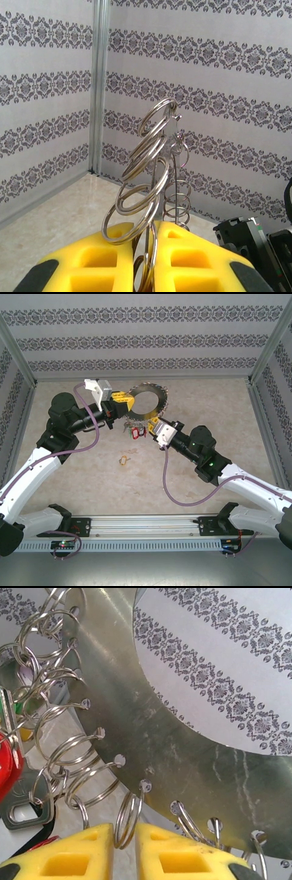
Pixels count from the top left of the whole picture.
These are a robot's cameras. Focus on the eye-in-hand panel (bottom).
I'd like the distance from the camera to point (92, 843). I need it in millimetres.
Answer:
It's 74 millimetres away.
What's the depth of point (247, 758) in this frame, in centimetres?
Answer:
Approximately 8.0 centimetres.
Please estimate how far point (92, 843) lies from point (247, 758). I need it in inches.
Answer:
Straight line: 2.0 inches.
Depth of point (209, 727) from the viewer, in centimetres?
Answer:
Depth: 62.3 centimetres.
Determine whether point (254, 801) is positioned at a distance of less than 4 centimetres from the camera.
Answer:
no
